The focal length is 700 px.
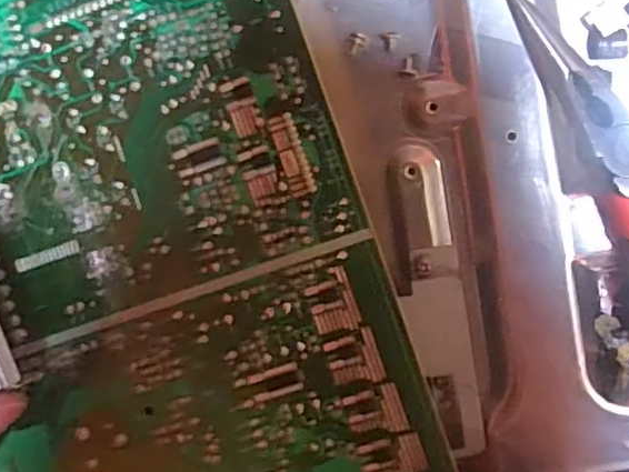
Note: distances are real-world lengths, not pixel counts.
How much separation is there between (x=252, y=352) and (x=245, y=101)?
0.073 metres

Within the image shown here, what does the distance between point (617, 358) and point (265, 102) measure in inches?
5.35

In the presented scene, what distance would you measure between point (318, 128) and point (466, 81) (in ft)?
0.168

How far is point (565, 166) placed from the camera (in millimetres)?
210

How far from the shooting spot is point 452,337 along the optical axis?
0.731ft

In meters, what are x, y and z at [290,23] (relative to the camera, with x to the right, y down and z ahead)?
(-0.006, -0.061, 0.197)

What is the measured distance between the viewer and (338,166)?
201 millimetres

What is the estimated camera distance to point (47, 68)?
0.715ft

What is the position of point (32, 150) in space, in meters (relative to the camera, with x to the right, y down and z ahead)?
(-0.081, -0.027, 0.223)

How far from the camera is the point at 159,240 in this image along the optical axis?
0.713 feet

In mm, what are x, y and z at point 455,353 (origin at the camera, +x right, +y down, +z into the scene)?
(46, 37, 223)

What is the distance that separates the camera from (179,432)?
8.79 inches

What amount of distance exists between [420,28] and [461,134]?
0.121ft

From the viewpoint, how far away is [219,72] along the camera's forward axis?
0.670 feet

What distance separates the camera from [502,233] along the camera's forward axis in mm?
217

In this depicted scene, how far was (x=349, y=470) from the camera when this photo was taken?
0.697 feet

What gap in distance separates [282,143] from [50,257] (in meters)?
0.079

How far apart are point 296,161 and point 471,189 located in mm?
57

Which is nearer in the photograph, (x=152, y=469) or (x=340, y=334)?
(x=340, y=334)
